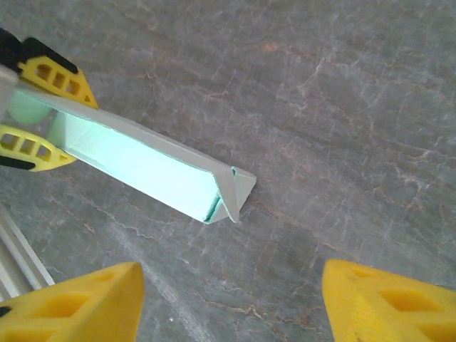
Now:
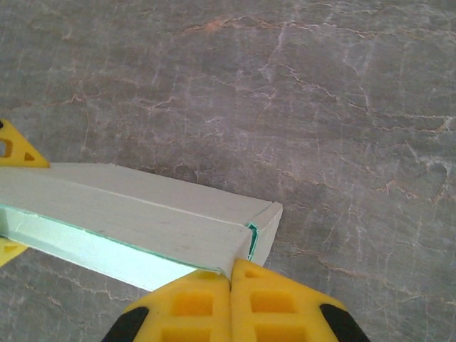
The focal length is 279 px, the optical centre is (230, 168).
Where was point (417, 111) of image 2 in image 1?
[405, 141]
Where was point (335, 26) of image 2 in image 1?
[359, 69]
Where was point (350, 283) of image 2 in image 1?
[332, 256]
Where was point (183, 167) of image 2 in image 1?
[222, 144]
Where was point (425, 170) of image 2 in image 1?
[403, 184]
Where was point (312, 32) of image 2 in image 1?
[342, 69]
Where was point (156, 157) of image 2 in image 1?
[202, 133]
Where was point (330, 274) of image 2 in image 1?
[318, 246]
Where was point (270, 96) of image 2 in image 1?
[301, 107]
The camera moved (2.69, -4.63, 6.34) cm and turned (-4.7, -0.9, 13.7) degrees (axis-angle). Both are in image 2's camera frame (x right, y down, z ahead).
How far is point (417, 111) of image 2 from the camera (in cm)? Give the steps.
Same point in image 1: (405, 141)
Lens distortion: small
With the camera's turn undone = (405, 141) rotated by (4.7, 0.9, -13.7) degrees = (400, 75)
Shift in y = 75 - 111 = -36 px
Pixels from centre = 75 - 168 = -93 px
Depth = (focal length * move down - pixels from centre * move ahead) / shift = (279 * (-4.63) - (-93) * 6.34) / (-36) = (-1291.77 - (-589.62)) / (-36) = -702.15 / (-36) = 19.5 cm
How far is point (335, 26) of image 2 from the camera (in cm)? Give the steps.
Same point in image 1: (359, 69)
Lens distortion: small
With the camera's turn undone = (359, 69) rotated by (4.7, 0.9, -13.7) degrees = (338, 12)
Shift in y = 12 - 26 = -14 px
Pixels from centre = 12 - 168 = -156 px
Depth = (focal length * move down - pixels from centre * move ahead) / shift = (279 * (-4.63) - (-156) * 6.34) / (-14) = (-1291.77 - (-989.04)) / (-14) = -302.73 / (-14) = 21.6 cm
